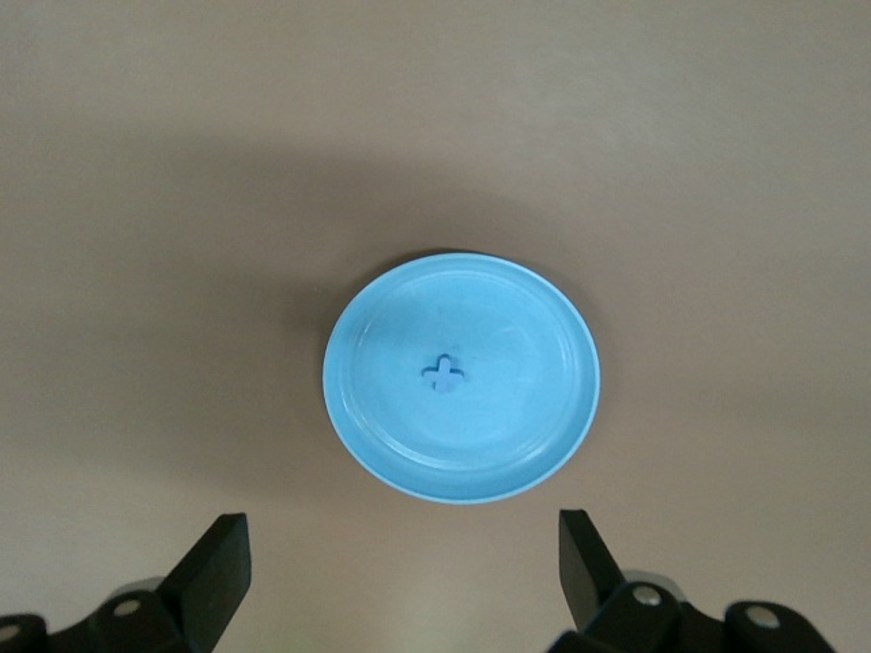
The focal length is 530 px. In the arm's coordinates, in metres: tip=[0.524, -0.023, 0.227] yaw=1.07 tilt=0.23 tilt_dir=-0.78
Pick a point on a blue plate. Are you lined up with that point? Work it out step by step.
Blue plate: pixel (460, 363)
Spot straight below the gripper: (439, 308)
Gap right in the image ≈ 0.014 m
Gap up in the image ≈ -0.042 m
Image right, in the arm's axes = (cos(yaw), sin(yaw)) = (cos(1.07), sin(1.07)) = (0.480, 0.877)
Image up, in the arm's axes = (-sin(yaw), cos(yaw)) = (-0.877, 0.480)
Move = gap right × image right + gap up × image up = 0.014 × (0.480, 0.877) + (-0.042) × (-0.877, 0.480) = (0.044, -0.008) m
Goal = tip + move = (0.524, -0.023) + (0.044, -0.008) = (0.568, -0.031) m
Distance to move = √(0.044² + (-0.008)²) = 0.045 m
Lined up (within 0.02 m)? 0.045 ≥ 0.02, so no
